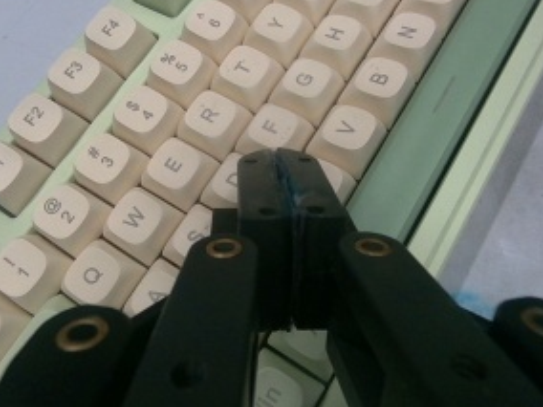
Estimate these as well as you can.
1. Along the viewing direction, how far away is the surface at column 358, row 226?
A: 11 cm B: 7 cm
A
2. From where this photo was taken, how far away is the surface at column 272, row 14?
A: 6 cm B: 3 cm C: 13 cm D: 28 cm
C
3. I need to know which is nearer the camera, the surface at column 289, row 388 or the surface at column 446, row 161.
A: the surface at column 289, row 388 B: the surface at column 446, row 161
A
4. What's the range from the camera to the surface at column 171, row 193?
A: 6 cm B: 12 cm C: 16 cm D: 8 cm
B
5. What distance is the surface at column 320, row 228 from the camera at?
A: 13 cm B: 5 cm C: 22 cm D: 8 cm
D
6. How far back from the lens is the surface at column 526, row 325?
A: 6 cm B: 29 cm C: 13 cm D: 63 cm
A
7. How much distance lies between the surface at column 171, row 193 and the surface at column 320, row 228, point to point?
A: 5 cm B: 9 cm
A
